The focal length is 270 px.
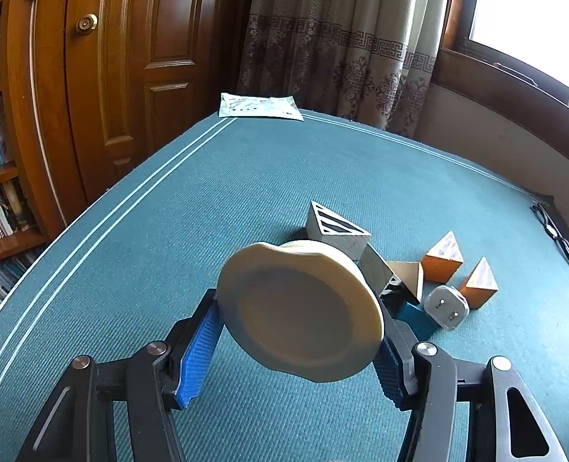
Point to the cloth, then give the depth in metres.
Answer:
[155, 232], 0.213 metres

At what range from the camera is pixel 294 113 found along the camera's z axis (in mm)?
456

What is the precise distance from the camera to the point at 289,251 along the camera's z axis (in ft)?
0.281

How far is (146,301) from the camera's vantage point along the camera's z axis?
0.543ft

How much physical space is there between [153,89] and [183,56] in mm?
153

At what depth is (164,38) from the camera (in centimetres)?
68.2

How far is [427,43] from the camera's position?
512mm

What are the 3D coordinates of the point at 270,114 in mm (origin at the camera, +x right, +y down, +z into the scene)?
(-24, -198, 433)

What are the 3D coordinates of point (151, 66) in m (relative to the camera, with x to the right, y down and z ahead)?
(-0.453, -0.548, 0.720)

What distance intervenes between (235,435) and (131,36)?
39.26 inches

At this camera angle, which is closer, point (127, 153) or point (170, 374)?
point (170, 374)

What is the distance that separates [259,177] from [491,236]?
0.990ft

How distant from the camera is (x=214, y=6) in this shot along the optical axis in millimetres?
693

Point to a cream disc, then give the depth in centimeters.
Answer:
(300, 311), 9.0 centimeters

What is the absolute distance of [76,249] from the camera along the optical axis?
181mm

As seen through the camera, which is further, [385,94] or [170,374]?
[385,94]

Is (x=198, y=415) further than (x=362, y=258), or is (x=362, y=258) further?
(x=362, y=258)

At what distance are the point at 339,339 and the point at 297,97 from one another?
0.786 meters

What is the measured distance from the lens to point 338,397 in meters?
0.137
